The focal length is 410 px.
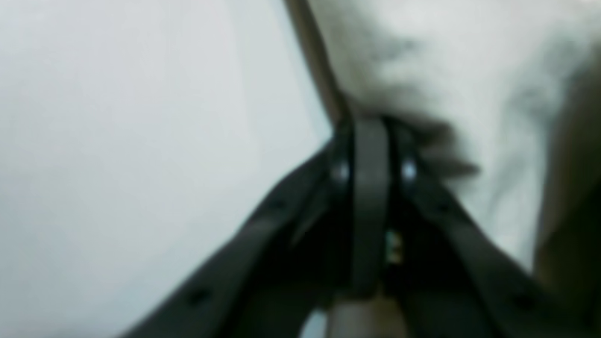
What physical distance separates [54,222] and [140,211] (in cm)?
1.4

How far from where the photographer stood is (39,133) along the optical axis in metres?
0.082

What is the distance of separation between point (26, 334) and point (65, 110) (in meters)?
0.042

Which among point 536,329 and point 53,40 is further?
point 53,40

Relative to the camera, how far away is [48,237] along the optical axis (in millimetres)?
83

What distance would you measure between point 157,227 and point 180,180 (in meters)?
0.011

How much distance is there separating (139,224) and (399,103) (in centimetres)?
6.7

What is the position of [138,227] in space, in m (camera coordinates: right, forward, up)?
(-0.033, 0.089, -0.012)

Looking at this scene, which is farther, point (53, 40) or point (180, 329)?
point (53, 40)

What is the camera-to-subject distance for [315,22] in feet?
0.343

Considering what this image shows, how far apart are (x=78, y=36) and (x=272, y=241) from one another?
2.14 inches

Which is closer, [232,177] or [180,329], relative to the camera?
[180,329]

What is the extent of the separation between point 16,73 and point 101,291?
0.142 feet

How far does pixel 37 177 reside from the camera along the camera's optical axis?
0.082 metres

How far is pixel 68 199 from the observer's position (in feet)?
0.276

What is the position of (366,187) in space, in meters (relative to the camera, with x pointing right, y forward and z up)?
(0.015, 0.092, -0.004)

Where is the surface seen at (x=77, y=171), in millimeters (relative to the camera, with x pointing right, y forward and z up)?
(-42, 85, -1)

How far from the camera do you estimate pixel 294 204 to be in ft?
0.283

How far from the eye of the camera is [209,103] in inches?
3.79

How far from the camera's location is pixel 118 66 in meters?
0.088

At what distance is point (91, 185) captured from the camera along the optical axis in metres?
0.086
